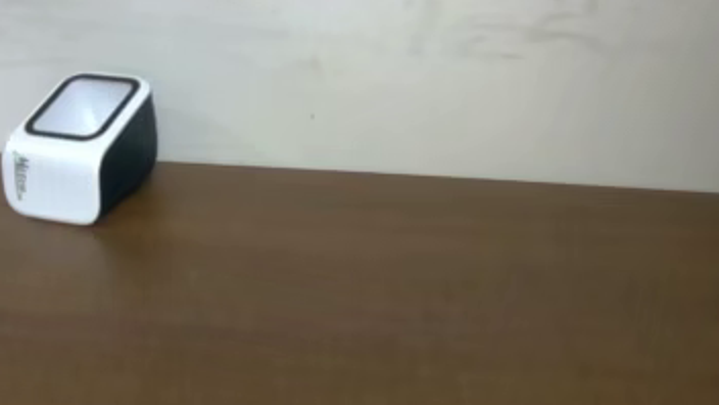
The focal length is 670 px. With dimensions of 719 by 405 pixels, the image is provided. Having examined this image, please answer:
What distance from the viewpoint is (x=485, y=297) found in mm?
448

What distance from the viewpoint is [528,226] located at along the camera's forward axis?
1.789 feet

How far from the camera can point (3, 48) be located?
1.997 ft

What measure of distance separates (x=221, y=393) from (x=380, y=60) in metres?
0.341

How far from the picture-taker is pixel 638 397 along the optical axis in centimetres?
36.3

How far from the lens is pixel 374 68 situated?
59.1 cm

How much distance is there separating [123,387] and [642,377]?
0.293 meters

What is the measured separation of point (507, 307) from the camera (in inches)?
17.18

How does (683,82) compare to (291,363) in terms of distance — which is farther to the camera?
(683,82)

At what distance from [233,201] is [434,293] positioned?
0.682 ft

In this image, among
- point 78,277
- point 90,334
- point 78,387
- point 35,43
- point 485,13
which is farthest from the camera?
point 35,43

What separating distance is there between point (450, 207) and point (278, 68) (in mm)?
196

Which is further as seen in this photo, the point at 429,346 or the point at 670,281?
the point at 670,281

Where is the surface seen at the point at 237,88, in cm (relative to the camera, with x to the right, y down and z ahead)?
(-11.1, -10.3, 60.9)

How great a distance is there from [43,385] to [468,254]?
30.2cm

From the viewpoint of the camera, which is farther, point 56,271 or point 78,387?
point 56,271

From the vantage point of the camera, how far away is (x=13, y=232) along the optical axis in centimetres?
50.7

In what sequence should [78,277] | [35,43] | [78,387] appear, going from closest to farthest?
[78,387] < [78,277] < [35,43]

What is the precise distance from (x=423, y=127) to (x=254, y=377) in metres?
0.319

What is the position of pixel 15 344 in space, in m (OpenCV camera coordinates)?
(-0.207, 0.085, 0.384)

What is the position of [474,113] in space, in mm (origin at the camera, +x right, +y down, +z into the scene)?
(102, -78, 602)

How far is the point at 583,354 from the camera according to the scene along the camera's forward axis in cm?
39.5

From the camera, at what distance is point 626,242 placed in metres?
0.526
